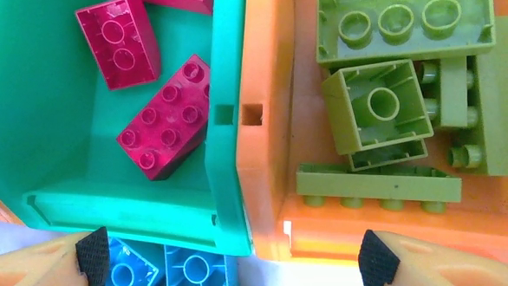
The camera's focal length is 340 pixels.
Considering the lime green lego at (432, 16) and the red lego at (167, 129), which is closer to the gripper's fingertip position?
The red lego

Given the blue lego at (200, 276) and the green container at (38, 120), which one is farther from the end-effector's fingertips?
The green container

